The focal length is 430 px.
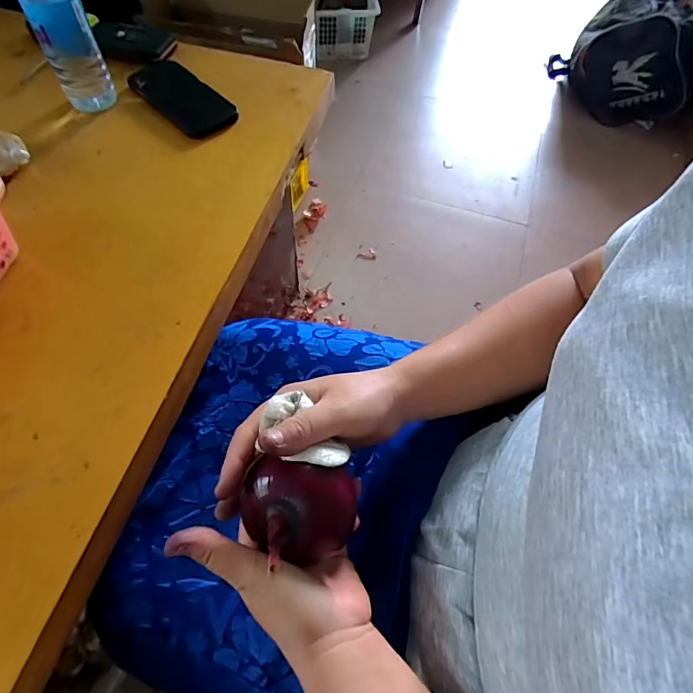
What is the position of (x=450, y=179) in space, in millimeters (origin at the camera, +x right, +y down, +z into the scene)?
(299, -479, 1230)

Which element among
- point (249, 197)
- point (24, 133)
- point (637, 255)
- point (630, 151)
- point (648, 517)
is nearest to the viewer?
point (648, 517)

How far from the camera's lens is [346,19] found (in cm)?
135.6

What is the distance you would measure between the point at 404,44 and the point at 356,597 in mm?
1821

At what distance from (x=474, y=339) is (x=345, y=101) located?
4.331 ft

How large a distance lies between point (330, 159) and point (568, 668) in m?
1.253

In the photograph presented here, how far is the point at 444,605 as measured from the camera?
0.893 ft

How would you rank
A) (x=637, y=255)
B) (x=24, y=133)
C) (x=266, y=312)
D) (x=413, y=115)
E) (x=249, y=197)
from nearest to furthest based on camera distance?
(x=637, y=255)
(x=249, y=197)
(x=24, y=133)
(x=266, y=312)
(x=413, y=115)

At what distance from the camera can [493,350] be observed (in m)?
0.324

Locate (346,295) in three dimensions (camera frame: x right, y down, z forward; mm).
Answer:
(1, -121, 1009)

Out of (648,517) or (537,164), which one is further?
(537,164)

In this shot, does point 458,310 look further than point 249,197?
Yes

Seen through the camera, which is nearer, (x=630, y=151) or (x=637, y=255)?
(x=637, y=255)

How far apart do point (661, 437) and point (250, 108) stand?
1.993 ft

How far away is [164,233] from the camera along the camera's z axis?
471mm

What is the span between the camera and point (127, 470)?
0.352m

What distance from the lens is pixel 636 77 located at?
1.229m

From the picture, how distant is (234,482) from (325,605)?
0.088 meters

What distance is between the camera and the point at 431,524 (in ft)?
0.994

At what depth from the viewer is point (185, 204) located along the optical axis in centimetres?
48.7

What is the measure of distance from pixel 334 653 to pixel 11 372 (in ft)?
1.161

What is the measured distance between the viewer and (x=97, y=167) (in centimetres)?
52.5

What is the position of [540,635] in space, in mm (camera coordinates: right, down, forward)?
(70, 103, 154)
